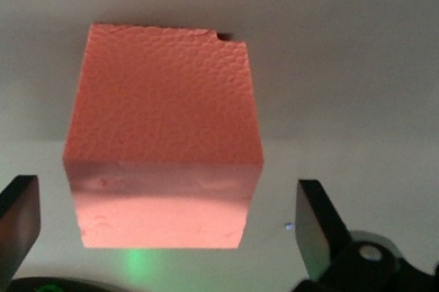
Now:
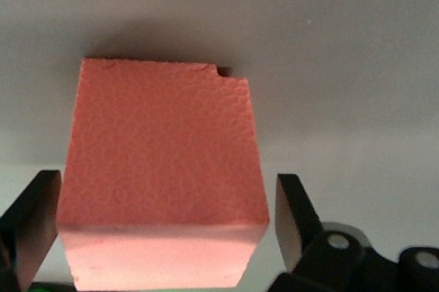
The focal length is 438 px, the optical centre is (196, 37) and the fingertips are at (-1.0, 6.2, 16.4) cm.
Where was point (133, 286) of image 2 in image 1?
[137, 247]
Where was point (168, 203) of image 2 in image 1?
[168, 144]
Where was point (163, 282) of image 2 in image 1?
[167, 239]
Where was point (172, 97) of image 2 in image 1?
[175, 57]
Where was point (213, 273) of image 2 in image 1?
[215, 230]
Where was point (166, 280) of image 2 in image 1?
[169, 236]
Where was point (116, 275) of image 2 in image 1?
[121, 229]
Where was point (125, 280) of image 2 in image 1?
[130, 235]
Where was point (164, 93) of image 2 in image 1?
[167, 54]
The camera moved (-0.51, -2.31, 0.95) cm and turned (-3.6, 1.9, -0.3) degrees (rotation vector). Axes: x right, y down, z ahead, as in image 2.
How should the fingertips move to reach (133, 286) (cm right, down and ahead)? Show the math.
In image 1: (137, 247)
Lens distortion: small
Without the rotation = (137, 247) rotated by (3.6, -1.9, 0.3) degrees = (123, 215)
Parallax in y = 215 − 286 = -71 px
Pixels from centre = 215 − 37 = 178 px
Depth = (focal length × move down − pixels from centre × move ahead) / parallax = (438 × (-2.31) − 178 × 0.95) / (-71) = (-1011.78 − 169.1) / (-71) = -1180.88 / (-71) = 16.6 cm
Right of the camera ≈ -2.4 cm
Down from the camera ≈ 9.6 cm
From the fingertips = (right, down, depth) − fingertips = (-2.4, 9.6, 16.6) − (-1.0, 6.2, 16.4) = (-1.4, 3.4, 0.2) cm
Between the fingers? no
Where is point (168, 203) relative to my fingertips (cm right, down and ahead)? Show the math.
In image 1: (168, 144)
Lens distortion: small
Without the rotation = (168, 144) rotated by (3.6, -1.9, 0.3) degrees = (153, 115)
Parallax in y = 115 − 203 = -88 px
Pixels from centre = 115 − 37 = 78 px
Depth = (focal length × move down − pixels from centre × move ahead) / parallax = (438 × (-2.31) − 78 × 0.95) / (-88) = (-1011.78 − 74.1) / (-88) = -1085.88 / (-88) = 12.3 cm
Right of the camera = (x − centre x) × depth / focal length = (168 − 196) × 12.3 / 438 = -0.8 cm
Down from the camera = (y − centre y) × depth / focal length = (203 − 37) × 12.3 / 438 = 4.7 cm
From the fingertips = (right, down, depth) − fingertips = (-0.8, 4.7, 12.3) − (-1.0, 6.2, 16.4) = (0.2, -1.5, -4.1) cm
Between the fingers? no
